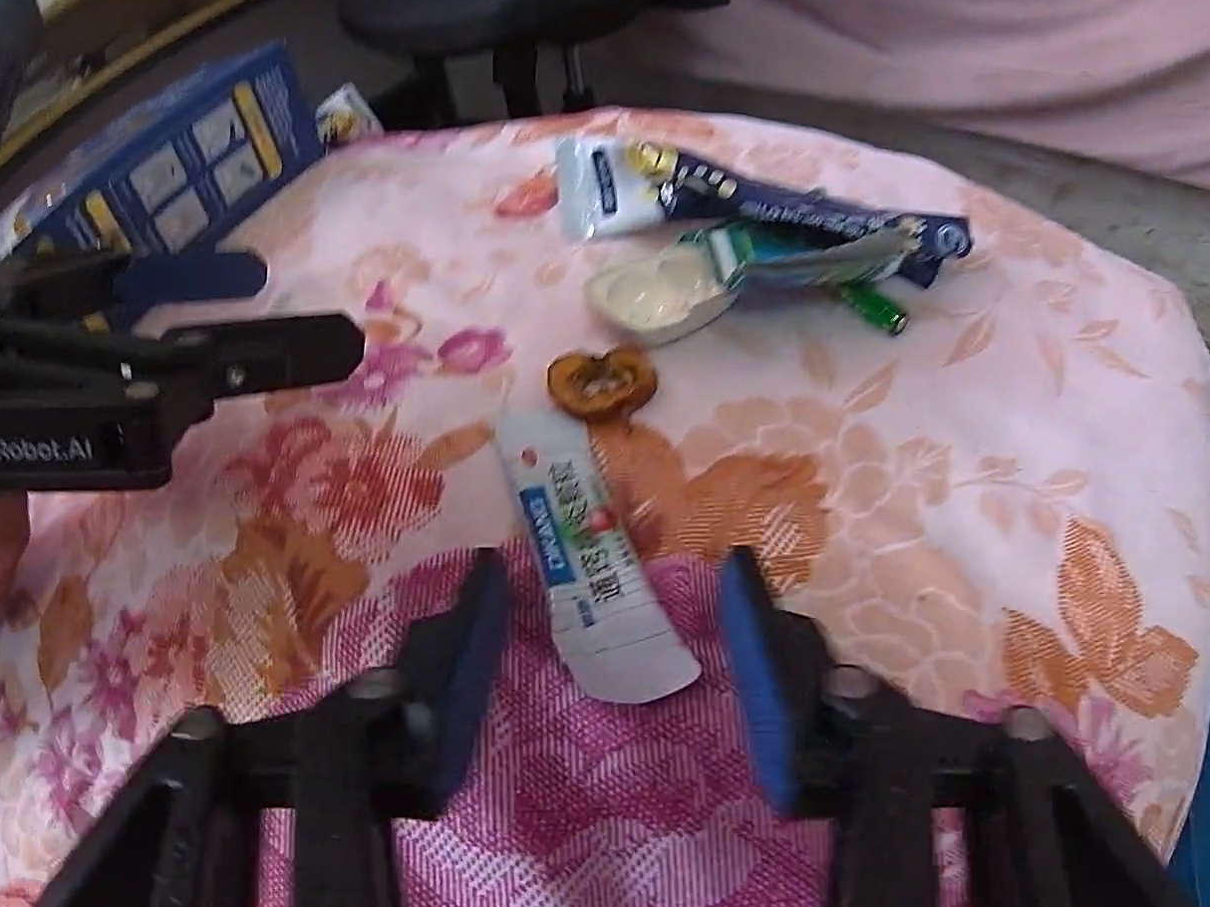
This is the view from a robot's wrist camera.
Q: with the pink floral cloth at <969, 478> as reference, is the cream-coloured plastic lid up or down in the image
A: up
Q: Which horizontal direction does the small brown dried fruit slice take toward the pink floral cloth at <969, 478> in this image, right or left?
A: right
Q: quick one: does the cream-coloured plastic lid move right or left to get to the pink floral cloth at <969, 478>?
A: right
